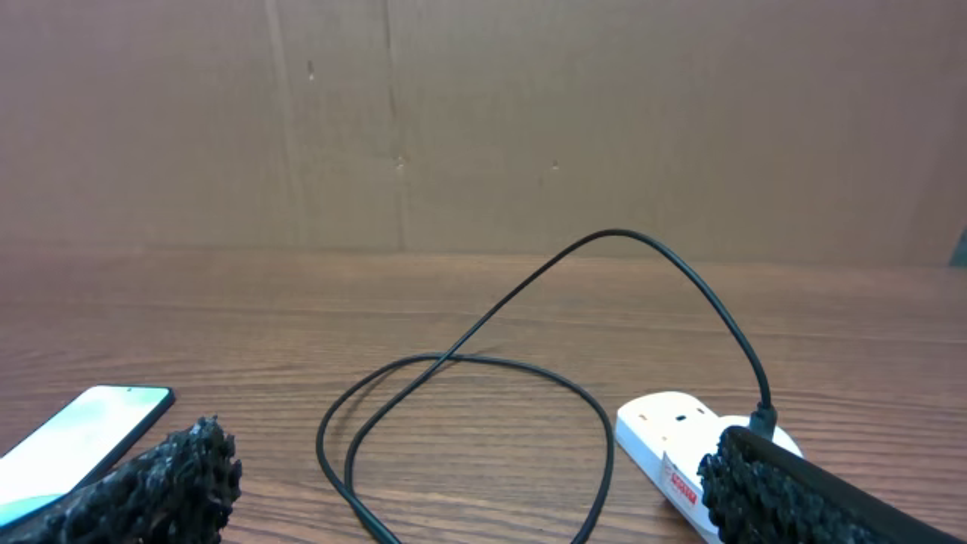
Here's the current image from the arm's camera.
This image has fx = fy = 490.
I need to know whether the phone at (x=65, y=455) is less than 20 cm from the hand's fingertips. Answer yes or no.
no
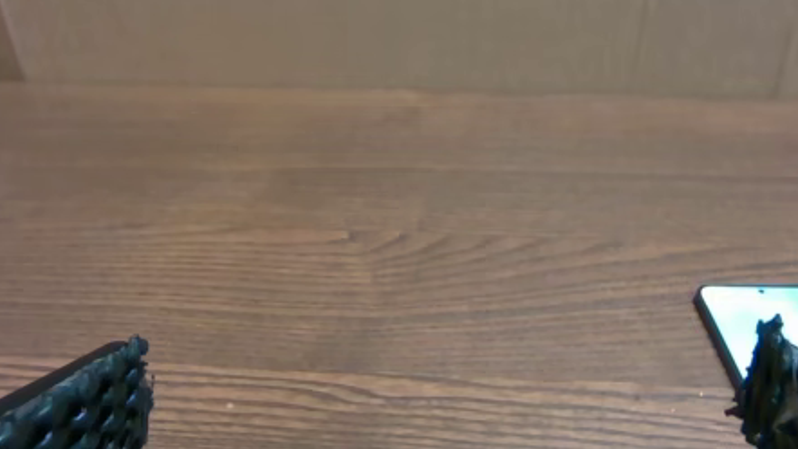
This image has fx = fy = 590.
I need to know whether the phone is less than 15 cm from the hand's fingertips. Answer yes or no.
no
